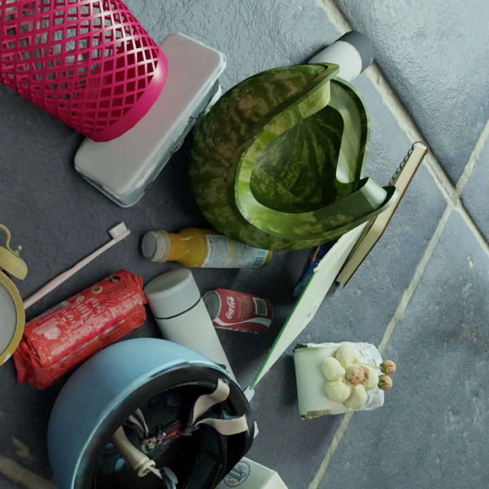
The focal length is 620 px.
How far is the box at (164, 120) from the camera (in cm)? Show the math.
Edge pixels: (208, 46), (97, 189)
Actual span ≈ 20.7 cm
Span in the image = √((208 - 97)² + (189 - 46)²) = 181 px
Distance from the camera = focal length × actual span / span in the image = 620 × 20.7 / 181 = 70.9 cm
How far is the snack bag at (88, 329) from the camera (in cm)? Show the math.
Edge pixels: (16, 369), (143, 285)
Actual span ≈ 17.2 cm
Span in the image = √((143 - 16)² + (369 - 285)²) = 152 px
Distance from the camera = focal length × actual span / span in the image = 620 × 17.2 / 152 = 70.2 cm
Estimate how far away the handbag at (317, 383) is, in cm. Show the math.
Edge pixels: (297, 392), (384, 392)
Actual span ≈ 13.4 cm
Span in the image = 384 - 297 = 87 px
Distance from the camera = focal length × actual span / span in the image = 620 × 13.4 / 87 = 95.5 cm
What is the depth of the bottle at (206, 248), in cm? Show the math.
Edge pixels: (141, 250), (273, 253)
Actual span ≈ 17.4 cm
Span in the image = √((273 - 141)² + (253 - 250)²) = 132 px
Distance from the camera = focal length × actual span / span in the image = 620 × 17.4 / 132 = 81.7 cm
